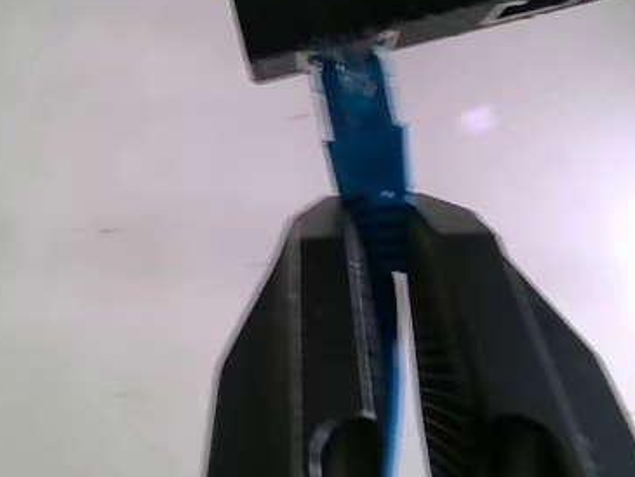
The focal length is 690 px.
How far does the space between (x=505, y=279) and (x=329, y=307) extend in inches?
0.78

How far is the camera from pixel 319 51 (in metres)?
0.084

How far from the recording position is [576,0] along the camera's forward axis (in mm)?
81

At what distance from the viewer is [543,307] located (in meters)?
0.074

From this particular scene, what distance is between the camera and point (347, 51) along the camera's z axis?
8.4 centimetres

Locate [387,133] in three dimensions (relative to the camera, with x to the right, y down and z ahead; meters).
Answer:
(0.009, -0.013, 0.085)

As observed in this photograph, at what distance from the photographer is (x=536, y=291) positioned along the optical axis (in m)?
0.076

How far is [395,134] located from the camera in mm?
86

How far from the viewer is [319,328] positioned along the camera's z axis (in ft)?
0.229

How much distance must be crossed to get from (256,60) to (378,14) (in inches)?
0.63

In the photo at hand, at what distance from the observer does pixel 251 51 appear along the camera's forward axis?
8.4 centimetres

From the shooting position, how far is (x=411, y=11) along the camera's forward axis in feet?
0.267

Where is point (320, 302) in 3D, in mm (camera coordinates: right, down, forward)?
(0, 7, 73)

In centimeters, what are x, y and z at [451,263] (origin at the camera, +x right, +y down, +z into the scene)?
(1.5, 0.3, 7.8)
